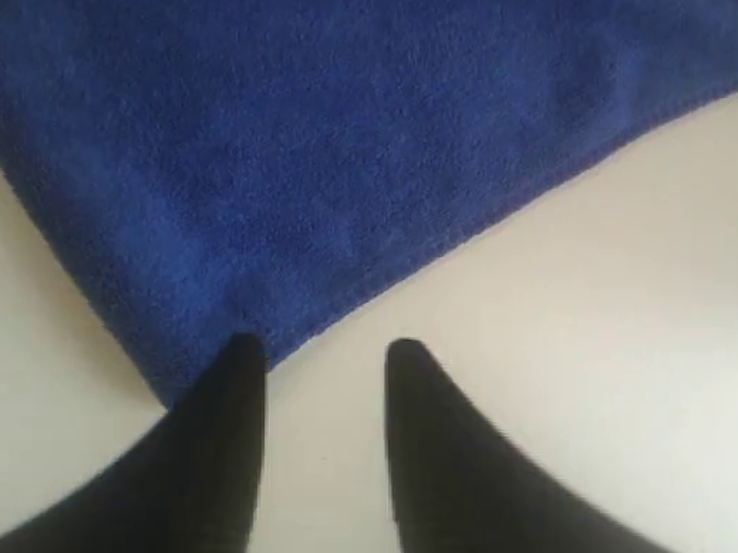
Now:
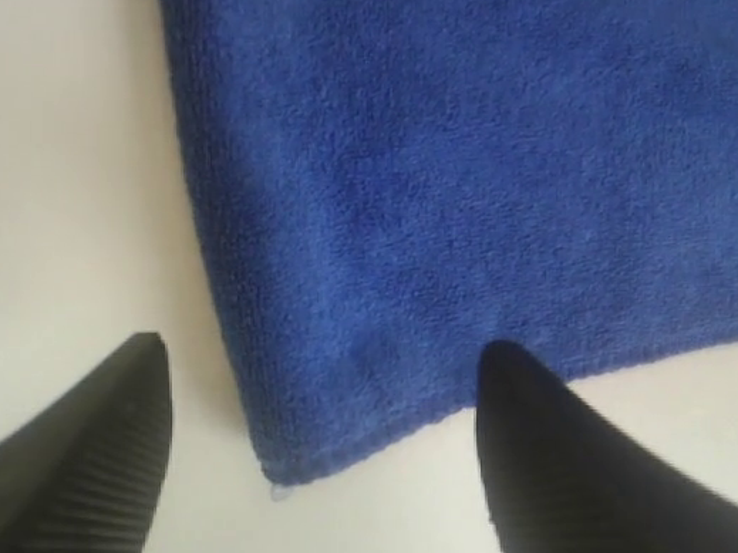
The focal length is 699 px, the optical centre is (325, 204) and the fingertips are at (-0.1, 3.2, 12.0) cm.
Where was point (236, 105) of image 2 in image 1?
[44, 140]
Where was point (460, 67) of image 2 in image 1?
[235, 42]
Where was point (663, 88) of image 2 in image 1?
out of view
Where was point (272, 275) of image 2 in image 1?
[125, 263]
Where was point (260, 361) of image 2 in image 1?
[137, 335]
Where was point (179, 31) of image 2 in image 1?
out of view
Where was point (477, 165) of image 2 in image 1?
[282, 115]
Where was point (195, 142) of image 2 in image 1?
[21, 181]
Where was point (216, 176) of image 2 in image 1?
[47, 201]
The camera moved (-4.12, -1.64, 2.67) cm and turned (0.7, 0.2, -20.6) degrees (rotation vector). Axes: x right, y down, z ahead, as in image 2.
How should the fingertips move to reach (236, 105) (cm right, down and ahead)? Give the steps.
In image 1: (44, 140)
Lens distortion: small
Corrected for the turn = (44, 140) rotated by (-0.7, -0.2, 20.6) degrees = (81, 53)
Disparity in x = 81 - 236 = -155 px
Pixels from centre = 81 - 325 = -244 px
Depth = (focal length · move right - pixels from centre · move ahead) / disparity = (699 · (-4.12) - (-244) · 2.67) / (-155) = (-2879.88 - (-651.48)) / (-155) = -2228.4 / (-155) = 14.4 cm
Right of the camera = (x - centre x) · depth / focal length = (236 - 325) · 14.4 / 699 = -1.8 cm
Down from the camera = (y - centre y) · depth / focal length = (105 - 204) · 14.4 / 699 = -2.0 cm
Offset = (right, down, depth) - fingertips = (-1.8, -2.0, 14.4) - (-0.1, 3.2, 12.0) = (-1.7, -5.2, 2.4) cm
Is that point where the fingertips would close? no
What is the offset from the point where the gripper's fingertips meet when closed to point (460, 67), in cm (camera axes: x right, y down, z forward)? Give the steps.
In image 1: (235, 42)
Lens distortion: small
Corrected for the turn = (235, 42) rotated by (-0.7, -0.2, 20.6) degrees = (294, 29)
Disparity in x = 294 - 460 = -166 px
Pixels from centre = 294 - 325 = -31 px
Depth = (focal length · move right - pixels from centre · move ahead) / disparity = (699 · (-4.12) - (-31) · 2.67) / (-166) = (-2879.88 - (-82.77)) / (-166) = -2797.11 / (-166) = 16.9 cm
Right of the camera = (x - centre x) · depth / focal length = (460 - 325) · 16.9 / 699 = 3.3 cm
Down from the camera = (y - centre y) · depth / focal length = (67 - 204) · 16.9 / 699 = -3.3 cm
Offset = (right, down, depth) - fingertips = (3.3, -3.3, 16.9) - (-0.1, 3.2, 12.0) = (3.4, -6.5, 4.9) cm
Is that point where the fingertips would close? no
